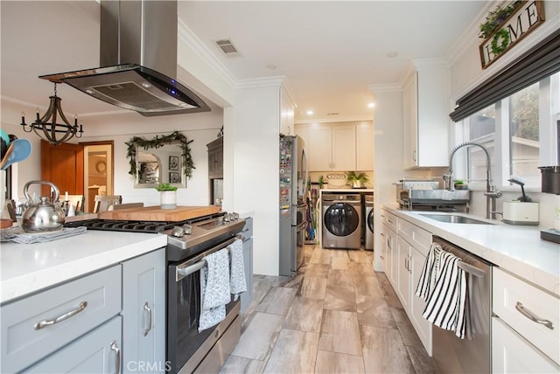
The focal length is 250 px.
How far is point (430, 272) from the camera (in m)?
1.35
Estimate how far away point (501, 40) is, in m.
1.72
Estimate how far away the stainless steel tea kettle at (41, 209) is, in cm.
97.3
